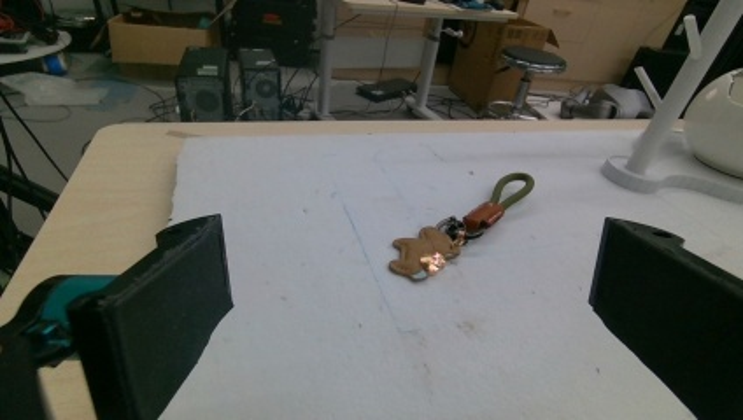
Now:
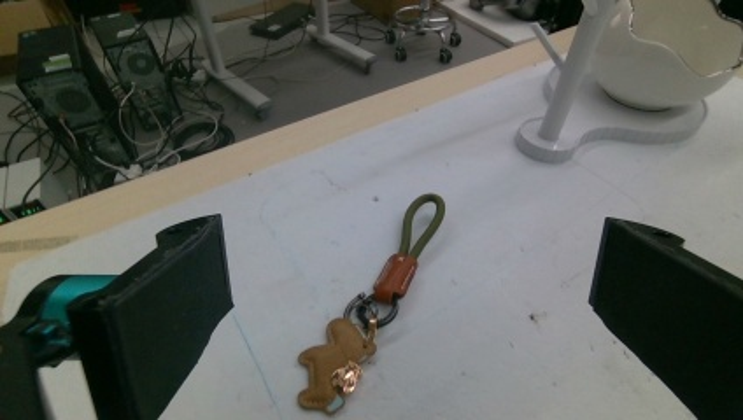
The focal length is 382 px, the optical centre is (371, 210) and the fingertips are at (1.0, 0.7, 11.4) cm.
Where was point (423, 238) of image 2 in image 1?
[511, 198]
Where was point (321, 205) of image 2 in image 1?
[425, 164]
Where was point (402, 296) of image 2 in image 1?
[488, 227]
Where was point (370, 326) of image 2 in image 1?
[458, 236]
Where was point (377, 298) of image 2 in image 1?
[466, 223]
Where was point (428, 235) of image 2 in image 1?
[516, 197]
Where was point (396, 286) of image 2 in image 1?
[484, 218]
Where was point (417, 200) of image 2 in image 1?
[510, 175]
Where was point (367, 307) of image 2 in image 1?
[456, 228]
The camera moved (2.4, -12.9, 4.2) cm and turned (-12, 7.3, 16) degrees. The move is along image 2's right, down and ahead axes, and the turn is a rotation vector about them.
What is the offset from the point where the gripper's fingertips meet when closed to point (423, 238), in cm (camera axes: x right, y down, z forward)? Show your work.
In image 1: (511, 198)
Lens distortion: small
Corrected for the turn = (511, 198) rotated by (12, -7.3, -16) degrees = (443, 87)
Disparity in y = 87 − 238 = -151 px
Pixels from centre = 87 − 210 = -123 px
Depth = (focal length × move down − pixels from centre × move ahead) / disparity = (382 × (-12.9) − (-123) × 4.2) / (-151) = (-4927.8 − (-516.6)) / (-151) = -4411.2 / (-151) = 29.2 cm
Right of the camera = (x − centre x) × depth / focal length = (423 − 371) × 29.2 / 382 = 4.0 cm
Down from the camera = (y − centre y) × depth / focal length = (238 − 210) × 29.2 / 382 = 2.1 cm
Offset = (right, down, depth) − fingertips = (4.0, 2.1, 29.2) − (1.0, 0.7, 11.4) = (3.0, 1.4, 17.8) cm
Between the fingers? no
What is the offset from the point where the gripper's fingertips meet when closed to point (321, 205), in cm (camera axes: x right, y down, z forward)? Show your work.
In image 1: (425, 164)
Lens distortion: small
Corrected for the turn = (425, 164) rotated by (12, -7.3, -16) degrees = (351, 74)
Disparity in y = 74 − 205 = -131 px
Pixels from centre = 74 − 210 = -136 px
Depth = (focal length × move down − pixels from centre × move ahead) / disparity = (382 × (-12.9) − (-136) × 4.2) / (-131) = (-4927.8 − (-571.2)) / (-131) = -4356.6 / (-131) = 33.3 cm
Right of the camera = (x − centre x) × depth / focal length = (321 − 371) × 33.3 / 382 = -4.4 cm
Down from the camera = (y − centre y) × depth / focal length = (205 − 210) × 33.3 / 382 = -0.4 cm
Offset = (right, down, depth) − fingertips = (-4.4, -0.4, 33.3) − (1.0, 0.7, 11.4) = (-5.4, -1.1, 21.9) cm
Between the fingers? no
